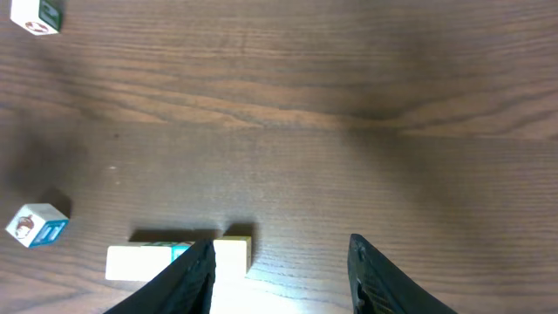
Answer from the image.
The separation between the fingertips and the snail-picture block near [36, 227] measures 29.1 cm.
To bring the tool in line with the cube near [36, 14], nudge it left.
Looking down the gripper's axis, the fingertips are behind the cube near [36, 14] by 26.9 cm.
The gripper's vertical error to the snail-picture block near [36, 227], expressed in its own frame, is 10.3 cm down.
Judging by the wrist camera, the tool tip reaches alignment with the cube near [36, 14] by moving up.
